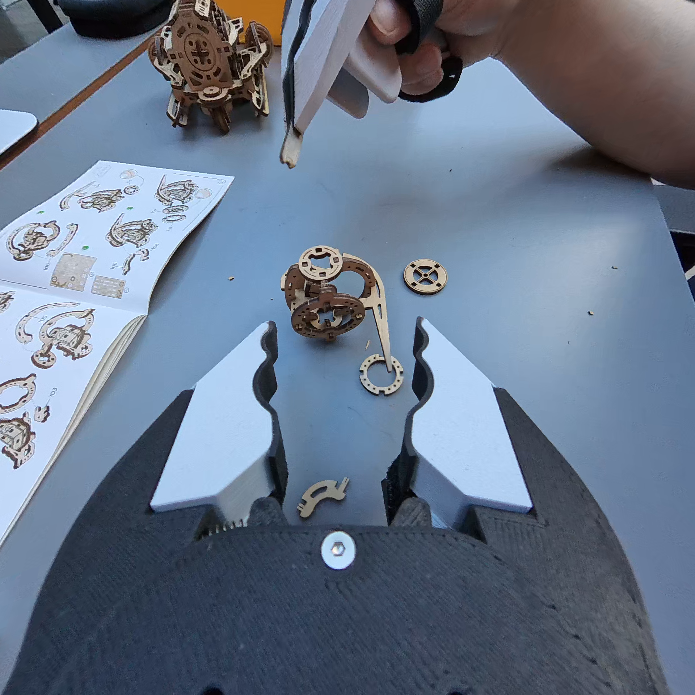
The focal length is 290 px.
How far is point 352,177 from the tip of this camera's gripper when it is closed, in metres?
0.17

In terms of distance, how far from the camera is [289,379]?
175 mm

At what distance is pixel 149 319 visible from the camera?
19.7 centimetres

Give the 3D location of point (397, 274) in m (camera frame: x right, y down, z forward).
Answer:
(0.036, -0.052, 0.208)

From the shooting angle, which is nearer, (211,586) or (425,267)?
(211,586)

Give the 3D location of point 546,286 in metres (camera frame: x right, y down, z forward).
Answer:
(0.136, -0.042, 0.200)

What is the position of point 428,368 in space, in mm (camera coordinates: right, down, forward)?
(27, 7, 99)

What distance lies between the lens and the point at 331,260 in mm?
145

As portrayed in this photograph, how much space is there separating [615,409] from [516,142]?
256 mm

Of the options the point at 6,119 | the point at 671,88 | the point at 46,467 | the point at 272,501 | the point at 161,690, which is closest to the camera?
the point at 161,690

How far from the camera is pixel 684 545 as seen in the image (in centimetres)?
13.2

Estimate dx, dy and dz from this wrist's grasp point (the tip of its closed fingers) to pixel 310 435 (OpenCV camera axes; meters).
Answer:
(-0.020, 0.062, 0.006)

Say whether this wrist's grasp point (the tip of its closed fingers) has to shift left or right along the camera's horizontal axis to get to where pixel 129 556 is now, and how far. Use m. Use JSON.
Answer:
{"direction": "left", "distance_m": 0.039}

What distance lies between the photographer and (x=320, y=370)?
0.18 m

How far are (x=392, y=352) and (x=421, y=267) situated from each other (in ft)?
0.23

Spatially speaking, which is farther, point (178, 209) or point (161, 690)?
point (178, 209)

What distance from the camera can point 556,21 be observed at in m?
0.19

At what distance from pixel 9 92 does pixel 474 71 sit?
1.822ft

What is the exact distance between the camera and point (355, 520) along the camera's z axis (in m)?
0.14

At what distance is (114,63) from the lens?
37.9cm

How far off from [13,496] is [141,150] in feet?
1.01

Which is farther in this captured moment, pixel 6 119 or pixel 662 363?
pixel 6 119

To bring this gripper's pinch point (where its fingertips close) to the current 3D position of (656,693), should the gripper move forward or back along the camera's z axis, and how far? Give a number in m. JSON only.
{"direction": "back", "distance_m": 0.114}

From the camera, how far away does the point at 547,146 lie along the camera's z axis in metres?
0.27

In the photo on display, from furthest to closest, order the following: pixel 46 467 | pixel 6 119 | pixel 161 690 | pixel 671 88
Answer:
pixel 6 119 → pixel 671 88 → pixel 46 467 → pixel 161 690

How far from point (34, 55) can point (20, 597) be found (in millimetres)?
636

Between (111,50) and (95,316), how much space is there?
466 mm
